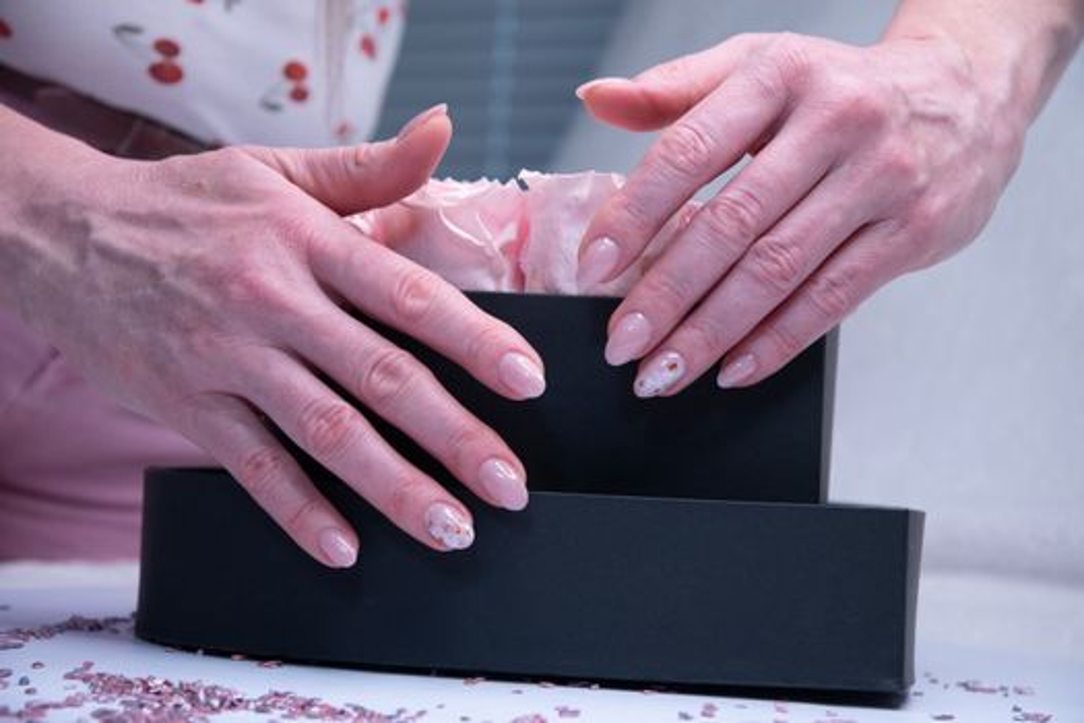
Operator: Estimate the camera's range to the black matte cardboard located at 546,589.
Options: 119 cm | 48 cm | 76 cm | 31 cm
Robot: 76 cm
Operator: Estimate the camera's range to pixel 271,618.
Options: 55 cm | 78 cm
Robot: 78 cm
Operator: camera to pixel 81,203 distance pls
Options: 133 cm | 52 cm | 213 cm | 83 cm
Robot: 83 cm
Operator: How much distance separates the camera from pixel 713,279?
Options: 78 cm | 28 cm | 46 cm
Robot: 78 cm
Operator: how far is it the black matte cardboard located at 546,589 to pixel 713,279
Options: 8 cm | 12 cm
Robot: 12 cm
